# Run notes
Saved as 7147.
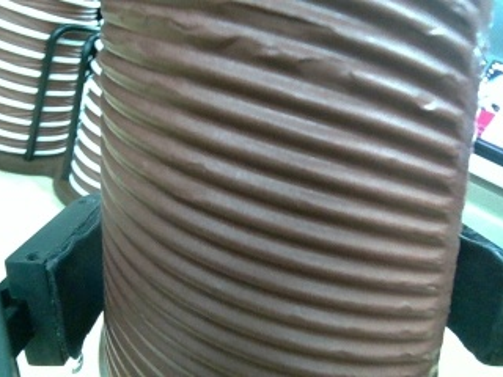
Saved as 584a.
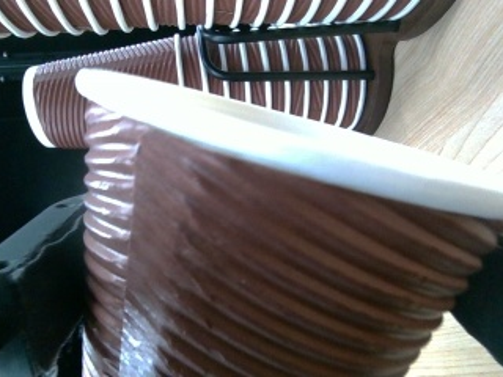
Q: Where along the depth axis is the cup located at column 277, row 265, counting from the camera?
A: 2.1 inches
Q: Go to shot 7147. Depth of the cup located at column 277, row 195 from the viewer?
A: 1.8 inches
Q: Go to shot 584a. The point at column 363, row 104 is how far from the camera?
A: 10.0 inches
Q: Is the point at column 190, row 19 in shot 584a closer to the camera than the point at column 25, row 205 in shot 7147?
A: Yes
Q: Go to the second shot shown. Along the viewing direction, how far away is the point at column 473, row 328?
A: 3.1 inches
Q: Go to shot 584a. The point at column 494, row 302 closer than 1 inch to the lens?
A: No
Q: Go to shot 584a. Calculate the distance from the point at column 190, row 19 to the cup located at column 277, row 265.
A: 6.8 inches
